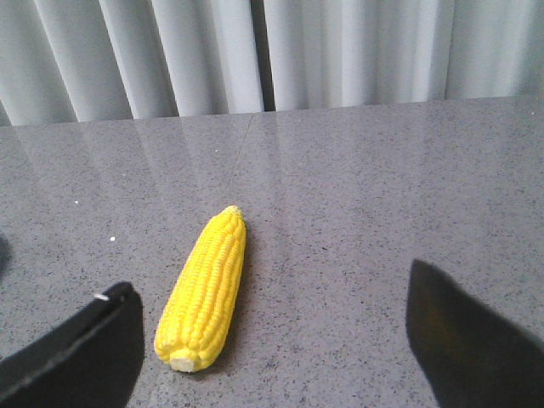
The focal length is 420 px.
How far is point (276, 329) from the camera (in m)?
0.339
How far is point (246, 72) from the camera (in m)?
0.703
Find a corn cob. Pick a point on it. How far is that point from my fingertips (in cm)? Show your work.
Where the fingertips would meet: at (280, 309), depth ~ 11.7 cm
Corn cob: at (205, 289), depth ~ 32.1 cm
Ahead = object depth - fingertip depth = 32.1 - 11.7 = 20.4 cm
Right of the fingertips ~ -5.2 cm
Down from the fingertips ~ 4.1 cm
Distance = sqrt(ahead**2 + right**2 + down**2) = sqrt(20.4**2 + (-5.2)**2 + 4.1**2) = 21.4 cm
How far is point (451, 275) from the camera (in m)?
0.366
